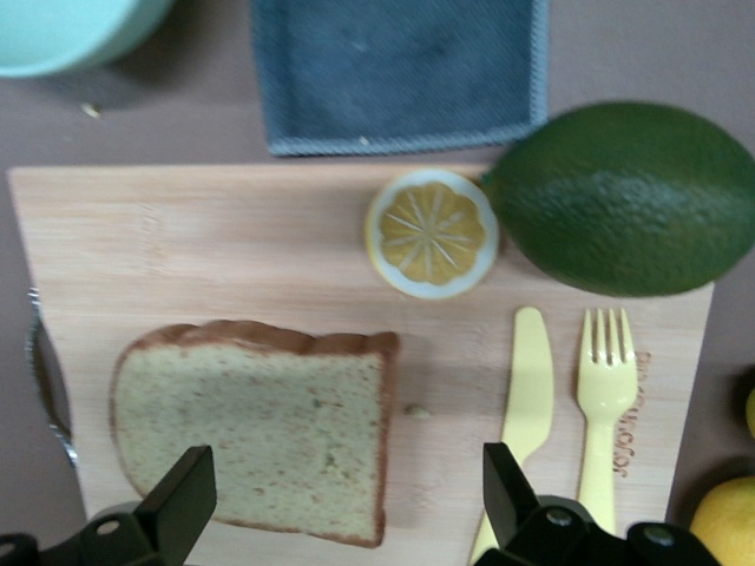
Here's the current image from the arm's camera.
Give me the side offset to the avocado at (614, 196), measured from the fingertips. Right by 0.081m.
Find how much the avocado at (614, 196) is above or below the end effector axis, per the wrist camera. Up by 0.089m.
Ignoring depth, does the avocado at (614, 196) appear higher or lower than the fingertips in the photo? Higher.
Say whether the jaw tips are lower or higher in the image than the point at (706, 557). Higher.
